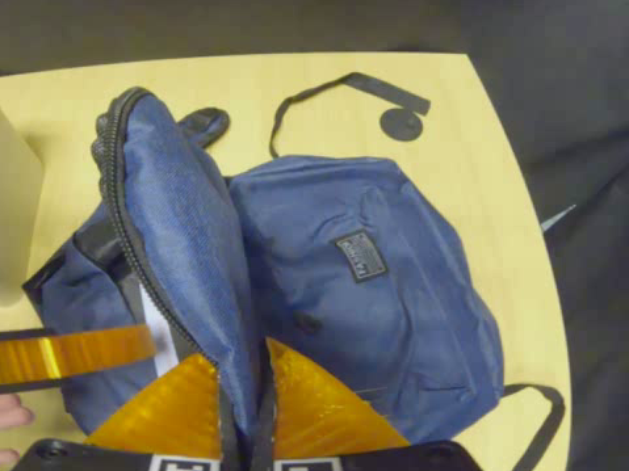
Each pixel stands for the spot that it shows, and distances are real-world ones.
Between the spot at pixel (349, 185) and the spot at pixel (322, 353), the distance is 7.3 in.
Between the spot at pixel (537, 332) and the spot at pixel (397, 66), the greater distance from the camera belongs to the spot at pixel (397, 66).
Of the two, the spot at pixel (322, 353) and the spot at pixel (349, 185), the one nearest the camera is the spot at pixel (322, 353).
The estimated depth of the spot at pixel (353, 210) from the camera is 16.7 in.
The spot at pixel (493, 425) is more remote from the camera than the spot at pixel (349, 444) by 11.4 in.
